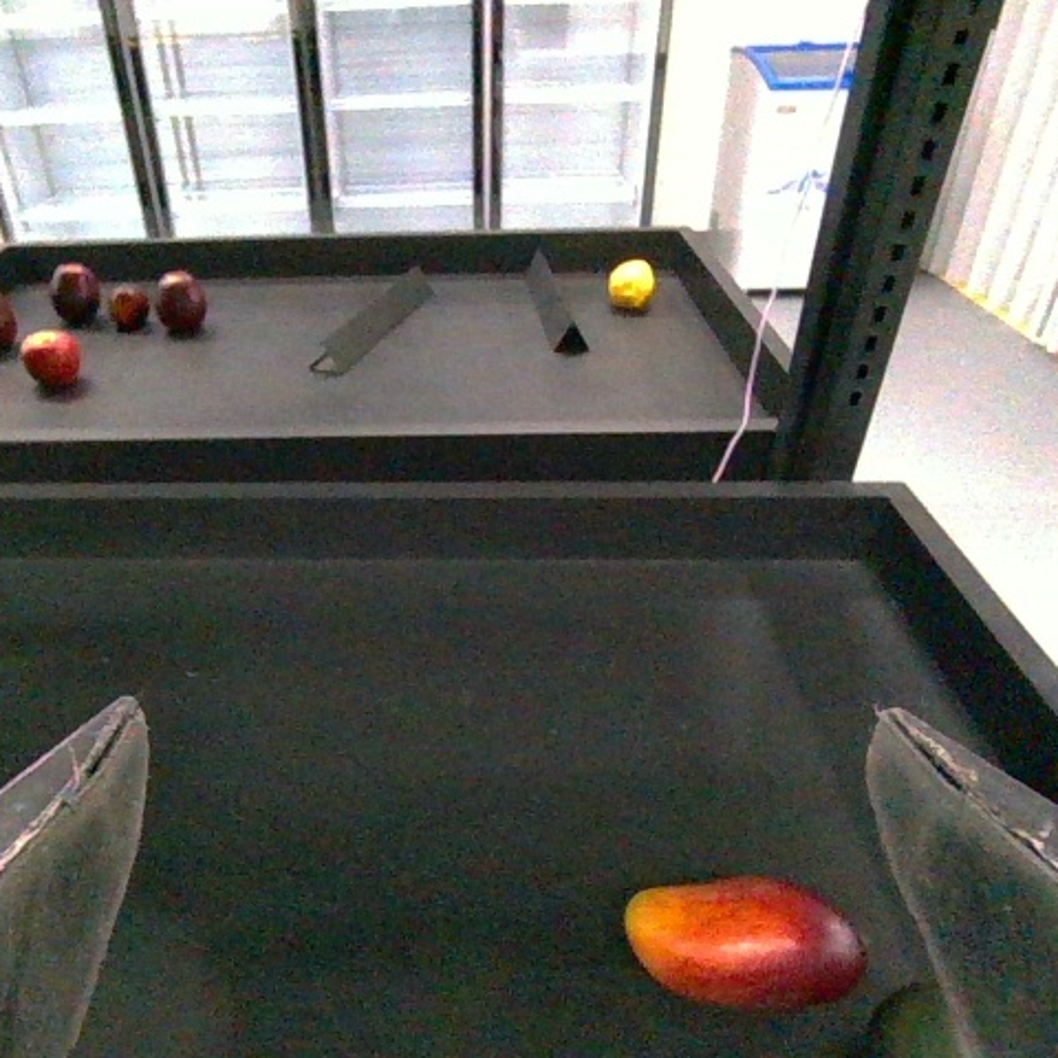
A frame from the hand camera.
Input: Need depth of the oblong orange-red fruit at [746, 944] from the camera. Answer in inches. A rough figure will do.
Output: In camera coordinates, the oblong orange-red fruit at [746, 944] has a depth of 18 inches.
Input: Determine the physical width of the oblong orange-red fruit at [746, 944]. Answer in inches. A rough figure will do.
Output: For the oblong orange-red fruit at [746, 944], the width is 3 inches.
Input: Along whichever side is longest, how long is the oblong orange-red fruit at [746, 944], in inches? A rough figure will do.
Output: The longest visible dimension of the oblong orange-red fruit at [746, 944] is 5 inches.
